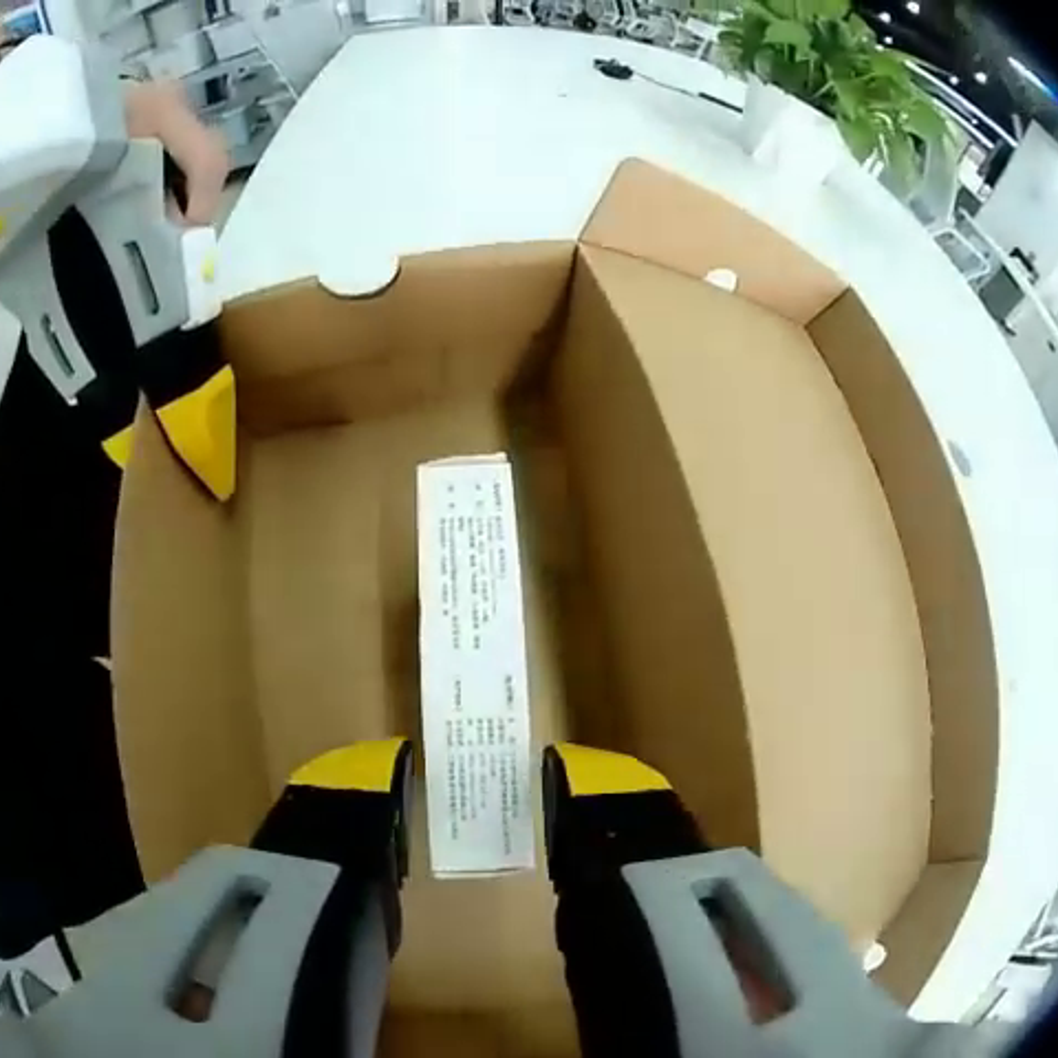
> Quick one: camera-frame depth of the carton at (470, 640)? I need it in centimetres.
12.2cm from the camera.
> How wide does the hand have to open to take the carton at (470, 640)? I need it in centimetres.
Something like 2.8cm.
